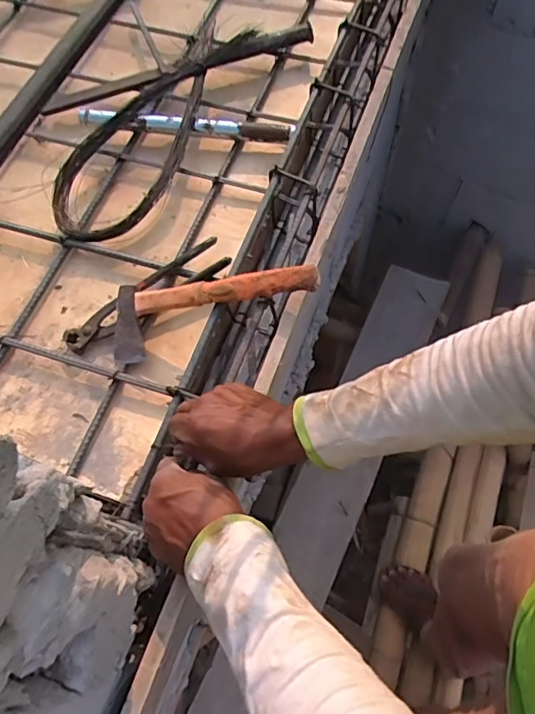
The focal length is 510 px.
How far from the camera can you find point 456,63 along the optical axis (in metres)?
1.19

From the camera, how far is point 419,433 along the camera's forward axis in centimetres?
38.9

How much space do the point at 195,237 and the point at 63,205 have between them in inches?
7.46

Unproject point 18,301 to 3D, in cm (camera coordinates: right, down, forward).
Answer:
(-33.0, -7.3, 67.1)

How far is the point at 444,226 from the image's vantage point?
1.74 meters

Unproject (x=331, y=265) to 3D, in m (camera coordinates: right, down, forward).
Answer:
(0.145, -0.205, 1.139)

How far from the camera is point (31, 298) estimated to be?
671 mm

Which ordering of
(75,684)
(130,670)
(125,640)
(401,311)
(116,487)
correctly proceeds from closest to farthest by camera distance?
(75,684)
(125,640)
(130,670)
(116,487)
(401,311)

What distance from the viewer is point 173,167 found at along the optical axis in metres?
0.71

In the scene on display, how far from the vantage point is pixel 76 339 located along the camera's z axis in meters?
0.62

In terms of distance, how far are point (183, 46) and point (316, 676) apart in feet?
2.96

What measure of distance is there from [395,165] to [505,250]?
1.467 ft

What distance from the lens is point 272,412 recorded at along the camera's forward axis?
1.475 ft

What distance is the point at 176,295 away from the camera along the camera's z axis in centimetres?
58.2

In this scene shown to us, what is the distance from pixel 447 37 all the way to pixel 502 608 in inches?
46.06

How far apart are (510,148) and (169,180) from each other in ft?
3.44

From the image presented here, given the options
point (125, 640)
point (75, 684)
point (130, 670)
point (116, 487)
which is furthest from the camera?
point (116, 487)

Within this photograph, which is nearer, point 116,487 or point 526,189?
point 116,487

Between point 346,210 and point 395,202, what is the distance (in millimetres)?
618

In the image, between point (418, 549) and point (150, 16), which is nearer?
point (150, 16)

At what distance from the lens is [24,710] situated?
11.40 inches

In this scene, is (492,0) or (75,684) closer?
(75,684)

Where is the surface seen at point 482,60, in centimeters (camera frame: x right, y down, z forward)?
(49.5, -68.4, 116.8)
